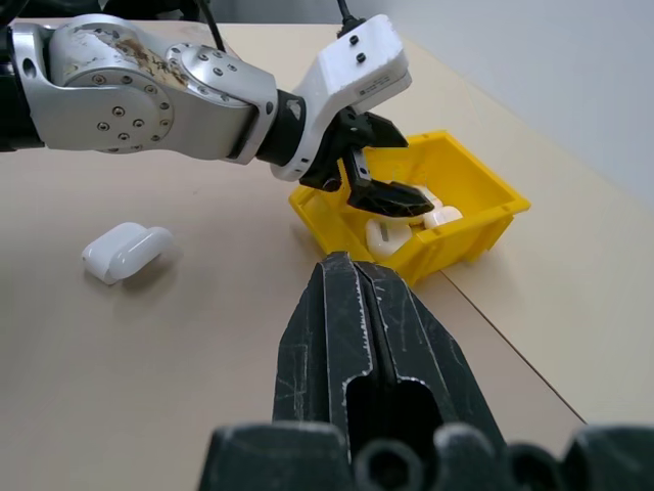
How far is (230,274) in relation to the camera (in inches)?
12.36

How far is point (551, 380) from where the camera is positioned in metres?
0.326

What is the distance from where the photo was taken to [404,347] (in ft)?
0.209

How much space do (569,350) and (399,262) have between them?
0.185m

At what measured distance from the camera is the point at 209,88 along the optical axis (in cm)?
22.5

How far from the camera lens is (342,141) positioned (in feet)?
0.905

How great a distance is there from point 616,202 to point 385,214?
430 millimetres

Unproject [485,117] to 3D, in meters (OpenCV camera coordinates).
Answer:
(0.266, -0.210, 0.657)

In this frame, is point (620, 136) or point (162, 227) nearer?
point (162, 227)

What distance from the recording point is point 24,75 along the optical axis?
0.615 ft

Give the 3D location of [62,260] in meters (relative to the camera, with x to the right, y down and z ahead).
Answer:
(-0.183, 0.010, 0.282)

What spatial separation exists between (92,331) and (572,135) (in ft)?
2.088

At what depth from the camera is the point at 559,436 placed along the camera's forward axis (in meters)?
0.293

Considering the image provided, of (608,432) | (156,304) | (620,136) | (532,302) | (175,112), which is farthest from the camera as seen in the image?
(620,136)

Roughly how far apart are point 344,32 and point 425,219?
6.77 inches

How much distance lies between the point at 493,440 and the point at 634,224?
62.4 centimetres

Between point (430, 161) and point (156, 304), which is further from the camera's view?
point (430, 161)

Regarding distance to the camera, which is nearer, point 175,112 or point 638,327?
point 175,112

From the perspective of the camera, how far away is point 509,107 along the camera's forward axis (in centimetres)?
64.0

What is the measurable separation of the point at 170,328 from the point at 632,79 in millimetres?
614

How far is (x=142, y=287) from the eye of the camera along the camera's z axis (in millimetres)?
285

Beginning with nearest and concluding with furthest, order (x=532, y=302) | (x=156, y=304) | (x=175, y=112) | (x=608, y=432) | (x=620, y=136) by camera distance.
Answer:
(x=608, y=432) → (x=175, y=112) → (x=156, y=304) → (x=532, y=302) → (x=620, y=136)

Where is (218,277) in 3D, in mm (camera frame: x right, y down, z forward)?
(-80, 25, 309)
